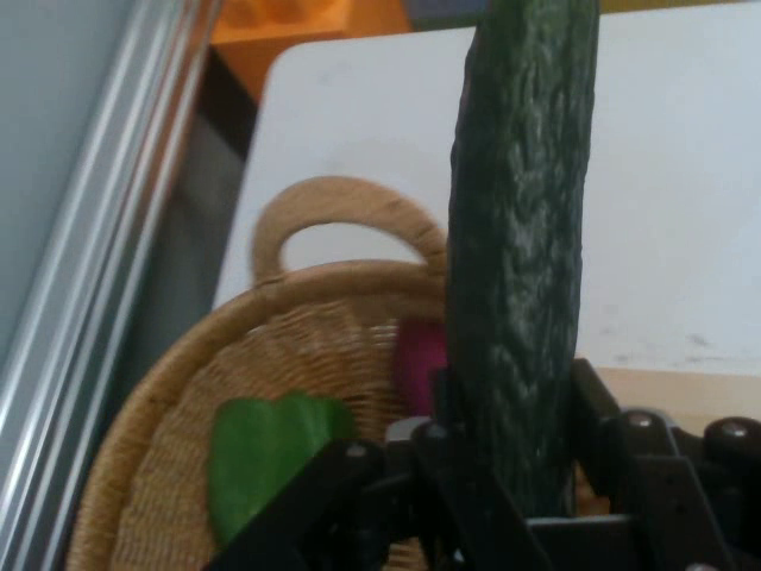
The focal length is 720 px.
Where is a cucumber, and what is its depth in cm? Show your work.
Position in the image: (524, 121)
Endpoints: (449, 251), (580, 259)
Size in pixels = √((580 − 449)² + (259 − 251)²) = 131 px
Physical size ≈ 2.9 cm
Distance from the camera = focal length × physical size / size in pixels = 720 × 2.9 / 131 = 15.9 cm
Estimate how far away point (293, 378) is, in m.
0.394
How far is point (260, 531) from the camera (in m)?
0.110
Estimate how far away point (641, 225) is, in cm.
41.4
